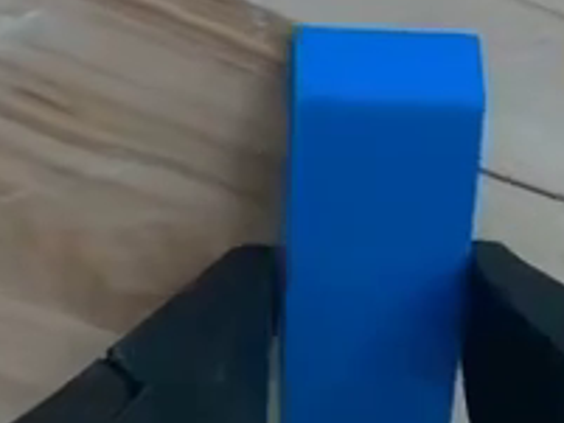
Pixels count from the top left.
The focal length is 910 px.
Tell me the distance from the viewpoint to the surface at [486, 37]. Answer in cm. Roughly is fine. Write numbers in words.
nine centimetres

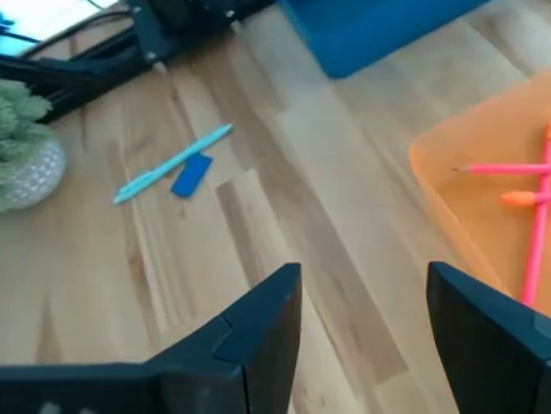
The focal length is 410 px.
Tell me the distance from the viewpoint to the surface at [479, 162]. Answer in cm. Roughly is fine. Write numbers in words.
thirty-three centimetres

